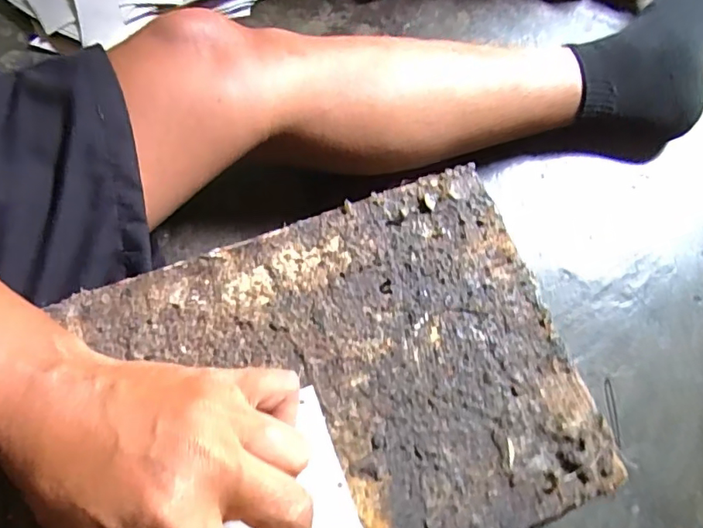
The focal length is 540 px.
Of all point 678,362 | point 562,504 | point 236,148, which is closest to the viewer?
point 562,504

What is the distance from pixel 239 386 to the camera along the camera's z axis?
258mm

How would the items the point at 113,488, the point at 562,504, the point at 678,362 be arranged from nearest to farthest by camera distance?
the point at 113,488 < the point at 562,504 < the point at 678,362

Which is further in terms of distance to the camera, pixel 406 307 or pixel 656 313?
pixel 656 313

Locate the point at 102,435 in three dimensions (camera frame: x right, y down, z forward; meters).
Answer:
(-0.104, 0.071, 0.224)

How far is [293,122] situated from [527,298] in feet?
0.710

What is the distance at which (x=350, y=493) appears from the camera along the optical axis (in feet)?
0.891

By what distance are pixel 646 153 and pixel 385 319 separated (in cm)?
40.3

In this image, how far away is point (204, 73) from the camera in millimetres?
364

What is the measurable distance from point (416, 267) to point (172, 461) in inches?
6.60

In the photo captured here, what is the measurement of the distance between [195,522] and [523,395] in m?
0.177

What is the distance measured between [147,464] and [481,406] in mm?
169

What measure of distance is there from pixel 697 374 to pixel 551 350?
26.9 cm

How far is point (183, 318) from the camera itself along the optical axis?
0.982 ft

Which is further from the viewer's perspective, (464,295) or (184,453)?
(464,295)

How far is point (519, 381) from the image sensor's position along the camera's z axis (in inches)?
11.70

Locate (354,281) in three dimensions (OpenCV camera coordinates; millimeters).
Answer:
(2, 10, 312)

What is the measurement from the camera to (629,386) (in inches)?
18.81

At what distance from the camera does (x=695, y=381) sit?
0.484 meters

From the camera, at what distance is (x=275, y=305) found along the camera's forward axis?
0.999 ft

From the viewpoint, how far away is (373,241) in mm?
322

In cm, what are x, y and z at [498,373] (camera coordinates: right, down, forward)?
(8.0, 5.9, 29.8)

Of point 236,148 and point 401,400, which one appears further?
point 236,148
